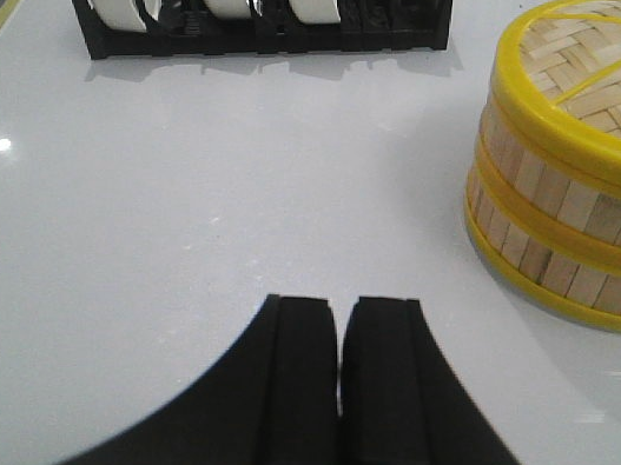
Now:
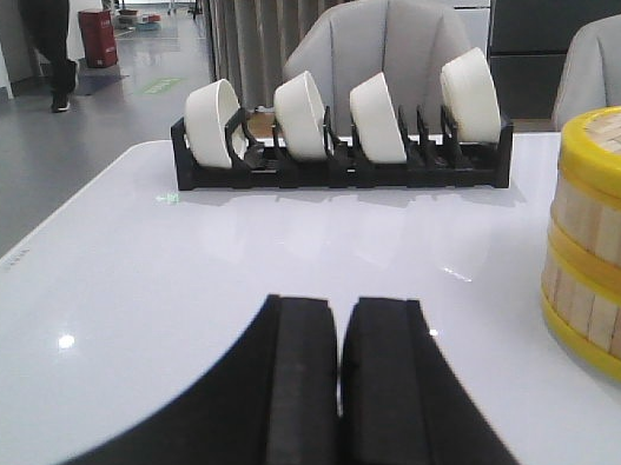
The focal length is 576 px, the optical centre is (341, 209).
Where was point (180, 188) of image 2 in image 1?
[93, 57]
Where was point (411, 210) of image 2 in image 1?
[346, 83]
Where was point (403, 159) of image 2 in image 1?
[337, 19]
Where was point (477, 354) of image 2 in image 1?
[402, 268]
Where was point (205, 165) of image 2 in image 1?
[116, 29]
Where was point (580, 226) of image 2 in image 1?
[503, 158]
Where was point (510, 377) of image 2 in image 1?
[430, 292]
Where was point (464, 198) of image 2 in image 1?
[401, 65]
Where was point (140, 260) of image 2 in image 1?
[62, 162]
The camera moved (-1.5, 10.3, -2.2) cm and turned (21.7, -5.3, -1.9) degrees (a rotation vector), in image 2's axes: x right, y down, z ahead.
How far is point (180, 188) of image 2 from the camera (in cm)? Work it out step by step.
Match in image 1: (93, 57)
Lens distortion: small
With the camera's turn undone = (93, 57) rotated by (-21.7, 5.3, 1.9) degrees = (161, 274)
Parallax in y = 274 - 188 = 86 px
Pixels from centre = 274 - 209 = 65 px
Depth = (focal length * move down - pixels from centre * move ahead) / parallax = (576 * 10.3 - 65 * (-2.2)) / 86 = (5932.8 - (-143)) / 86 = 6075.8 / 86 = 70.6 cm
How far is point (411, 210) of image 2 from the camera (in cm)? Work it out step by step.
Match in image 1: (346, 83)
Lens distortion: small
With the camera's turn undone = (346, 83) rotated by (-21.7, 5.3, 1.9) degrees = (400, 305)
Parallax in y = 305 - 210 = 95 px
Pixels from centre = 305 - 209 = 96 px
Depth = (focal length * move down - pixels from centre * move ahead) / parallax = (576 * 10.3 - 96 * (-2.2)) / 95 = (5932.8 - (-211.2)) / 95 = 6144 / 95 = 64.7 cm
